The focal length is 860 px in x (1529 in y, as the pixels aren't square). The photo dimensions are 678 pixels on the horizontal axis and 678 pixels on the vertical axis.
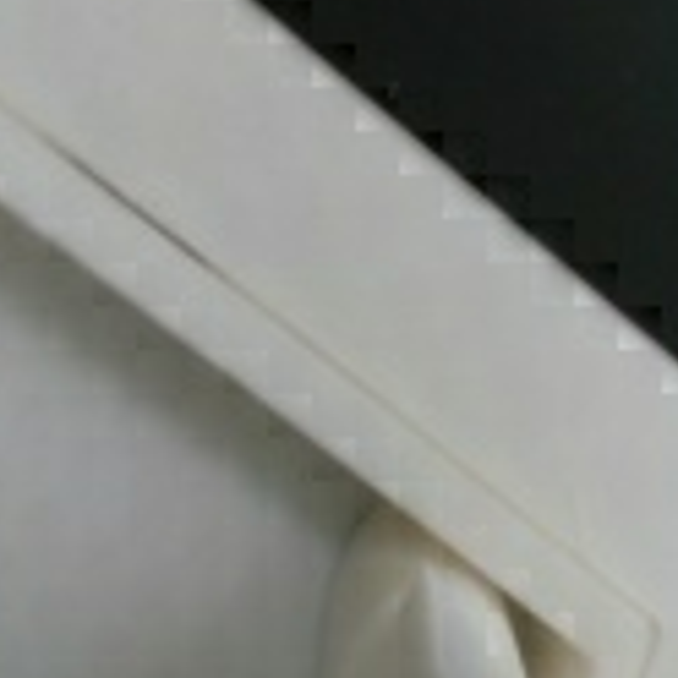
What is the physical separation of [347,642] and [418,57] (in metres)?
0.056

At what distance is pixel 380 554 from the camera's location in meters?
0.137

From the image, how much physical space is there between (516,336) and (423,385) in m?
0.014

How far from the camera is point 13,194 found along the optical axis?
11.9 cm

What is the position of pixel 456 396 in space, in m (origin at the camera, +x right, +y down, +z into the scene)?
(0.017, 0.005, 0.121)

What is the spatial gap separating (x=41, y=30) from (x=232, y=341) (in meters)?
0.033

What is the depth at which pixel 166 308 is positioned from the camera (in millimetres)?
120

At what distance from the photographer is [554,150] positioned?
0.146 m

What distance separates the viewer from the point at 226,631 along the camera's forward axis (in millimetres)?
152

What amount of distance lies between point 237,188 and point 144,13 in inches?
0.66

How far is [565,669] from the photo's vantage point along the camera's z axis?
0.127 meters

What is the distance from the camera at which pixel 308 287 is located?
0.119 metres

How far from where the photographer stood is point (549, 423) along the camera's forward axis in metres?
0.122

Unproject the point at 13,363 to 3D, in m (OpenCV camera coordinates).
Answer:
(-0.053, 0.002, 0.147)

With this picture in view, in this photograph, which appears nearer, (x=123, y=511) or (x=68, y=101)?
(x=68, y=101)

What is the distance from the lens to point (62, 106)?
11.7 cm

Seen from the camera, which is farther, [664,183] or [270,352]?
[664,183]

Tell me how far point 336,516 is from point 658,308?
0.061 m

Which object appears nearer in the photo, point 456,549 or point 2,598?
point 456,549

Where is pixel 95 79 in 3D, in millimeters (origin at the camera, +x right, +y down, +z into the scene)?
(-31, -19, 116)

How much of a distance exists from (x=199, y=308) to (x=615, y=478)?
2.39 inches
